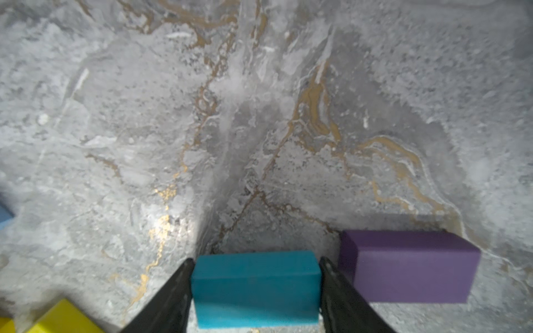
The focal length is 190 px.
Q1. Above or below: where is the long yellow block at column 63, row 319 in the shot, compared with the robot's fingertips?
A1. Below

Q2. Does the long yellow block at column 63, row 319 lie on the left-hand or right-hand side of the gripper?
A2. Left

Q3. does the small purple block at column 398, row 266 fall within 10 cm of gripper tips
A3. Yep

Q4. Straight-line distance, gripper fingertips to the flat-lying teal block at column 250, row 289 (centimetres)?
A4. About 1.3 cm

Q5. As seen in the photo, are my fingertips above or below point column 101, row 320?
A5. Above

